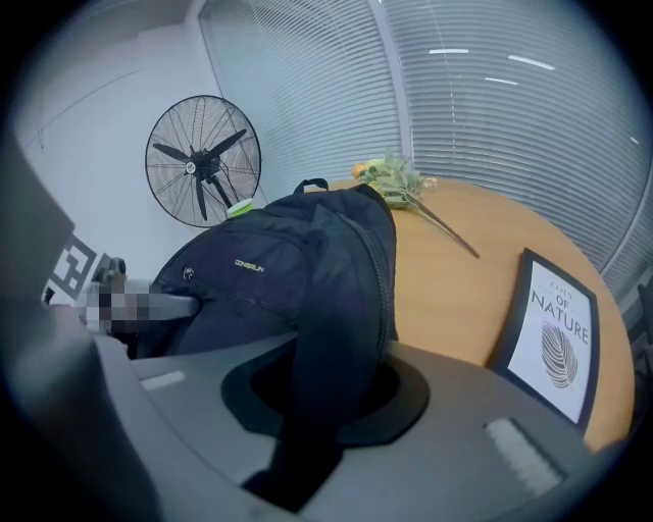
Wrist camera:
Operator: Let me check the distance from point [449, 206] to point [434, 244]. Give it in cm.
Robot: approximately 13.6cm
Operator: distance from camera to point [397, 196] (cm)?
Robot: approximately 27.0cm
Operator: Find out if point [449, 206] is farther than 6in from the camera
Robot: yes
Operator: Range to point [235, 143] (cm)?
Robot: approximately 61.2cm
